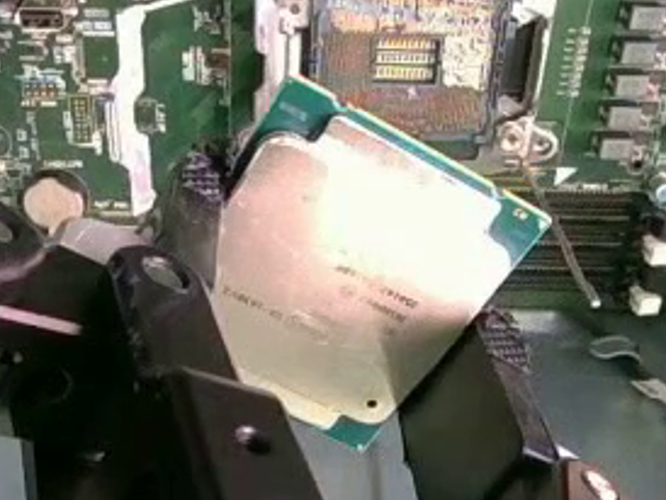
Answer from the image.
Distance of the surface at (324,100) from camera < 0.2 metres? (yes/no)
yes
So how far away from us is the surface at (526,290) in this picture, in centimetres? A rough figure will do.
35 centimetres
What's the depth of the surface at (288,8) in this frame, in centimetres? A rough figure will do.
29 centimetres
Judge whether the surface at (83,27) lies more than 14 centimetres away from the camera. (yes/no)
yes
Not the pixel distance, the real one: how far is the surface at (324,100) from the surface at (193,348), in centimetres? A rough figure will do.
5 centimetres
